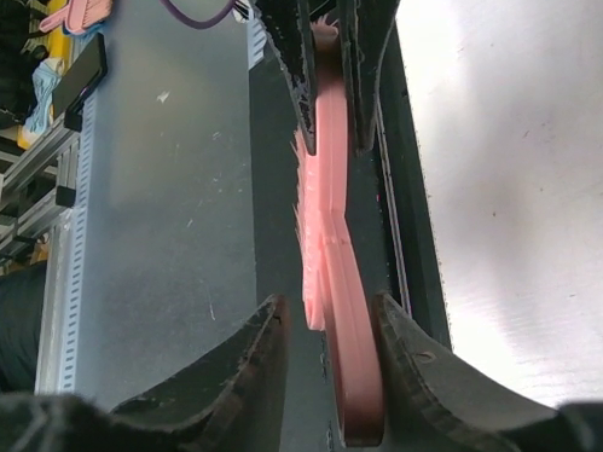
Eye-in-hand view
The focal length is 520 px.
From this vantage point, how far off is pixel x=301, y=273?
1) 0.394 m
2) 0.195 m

1

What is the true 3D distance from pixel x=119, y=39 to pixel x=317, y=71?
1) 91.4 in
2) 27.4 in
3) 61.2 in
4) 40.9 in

2

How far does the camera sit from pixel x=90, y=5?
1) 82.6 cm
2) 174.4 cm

1

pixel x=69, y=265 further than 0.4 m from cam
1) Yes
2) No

1

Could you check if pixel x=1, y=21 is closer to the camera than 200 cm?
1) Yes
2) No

2

